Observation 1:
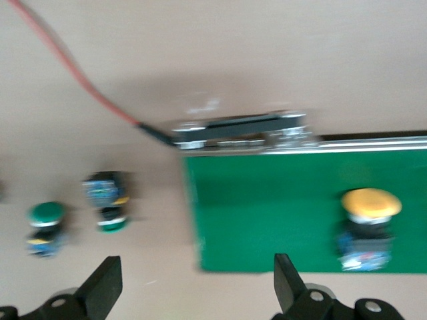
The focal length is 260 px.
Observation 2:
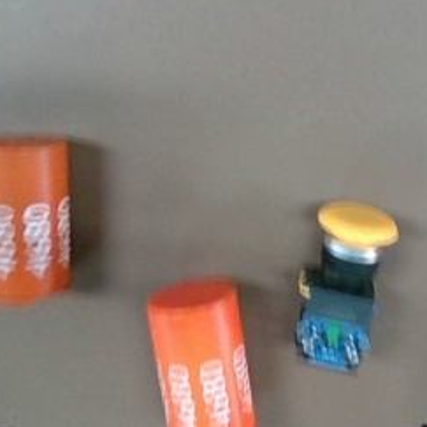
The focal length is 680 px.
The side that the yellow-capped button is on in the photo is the right.
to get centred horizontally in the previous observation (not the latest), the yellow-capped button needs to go left.
